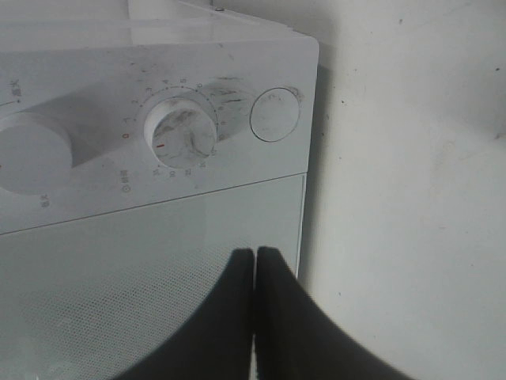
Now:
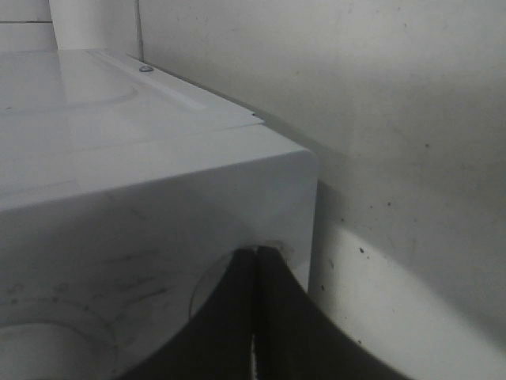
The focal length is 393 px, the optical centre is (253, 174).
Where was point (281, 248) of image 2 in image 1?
[297, 94]
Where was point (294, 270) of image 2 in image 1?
[303, 108]
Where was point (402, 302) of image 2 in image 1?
[359, 122]
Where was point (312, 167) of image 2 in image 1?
[317, 50]
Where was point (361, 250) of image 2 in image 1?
[342, 102]
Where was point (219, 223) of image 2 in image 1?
[267, 71]
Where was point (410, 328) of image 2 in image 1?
[361, 135]
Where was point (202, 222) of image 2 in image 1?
[259, 68]
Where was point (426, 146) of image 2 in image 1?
[371, 33]
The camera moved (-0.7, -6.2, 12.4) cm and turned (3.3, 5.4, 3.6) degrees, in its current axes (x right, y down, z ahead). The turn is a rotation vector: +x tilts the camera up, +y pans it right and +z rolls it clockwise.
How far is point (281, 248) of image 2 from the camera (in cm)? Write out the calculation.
In image 1: (297, 94)
Lens distortion: small
With the camera's turn undone = (297, 94) rotated by (-3.3, -5.4, -3.6) degrees = (255, 116)
Disparity in y = 116 − 248 = -132 px
Pixels from centre = 116 − 174 = -58 px
Depth = (focal length × move down − pixels from centre × move ahead) / disparity = (393 × (-6.2) − (-58) × 12.4) / (-132) = (-2436.6 − (-719.2)) / (-132) = -1717.4 / (-132) = 13.0 cm
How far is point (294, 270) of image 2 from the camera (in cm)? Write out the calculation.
In image 1: (303, 108)
Lens distortion: small
With the camera's turn undone = (303, 108) rotated by (-3.3, -5.4, -3.6) degrees = (262, 130)
Disparity in y = 130 − 270 = -140 px
Pixels from centre = 130 − 174 = -44 px
Depth = (focal length × move down − pixels from centre × move ahead) / disparity = (393 × (-6.2) − (-44) × 12.4) / (-140) = (-2436.6 − (-545.6)) / (-140) = -1891 / (-140) = 13.5 cm
